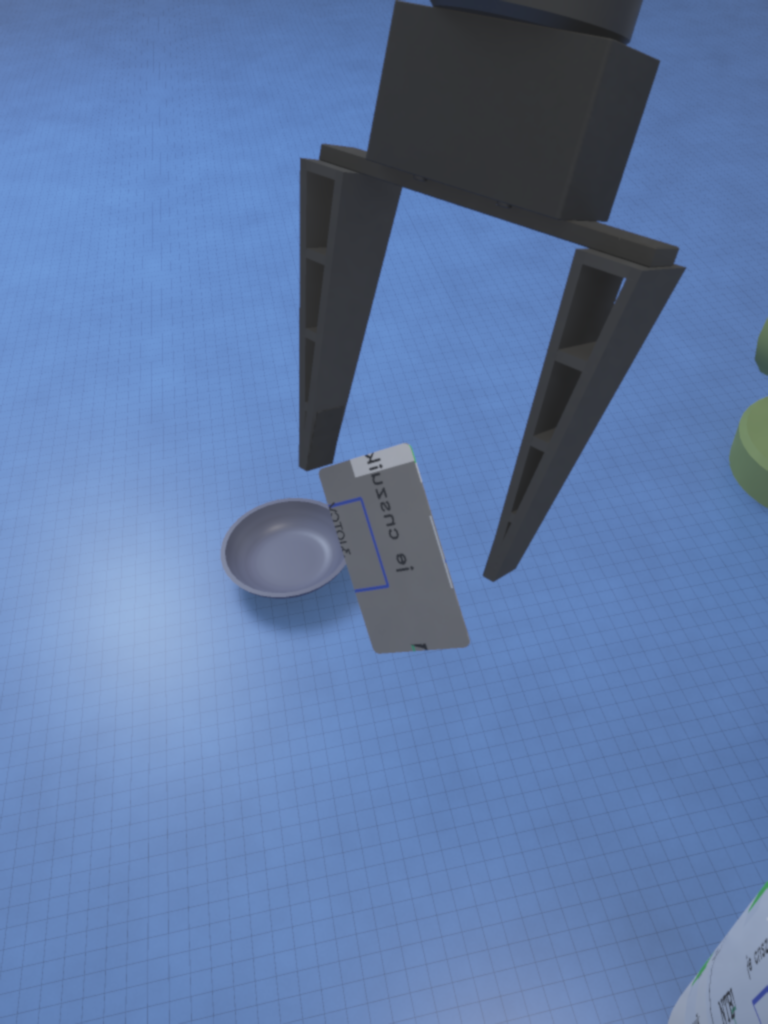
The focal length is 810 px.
How far do you reckon the bowl located at (283, 549) is from the card located at (394, 552)? 20.5 cm
The bowl located at (283, 549) is it farther from camera than the card located at (394, 552)? (yes/no) yes
I want to know how far point (489, 212) is from the camera. 26.2 cm
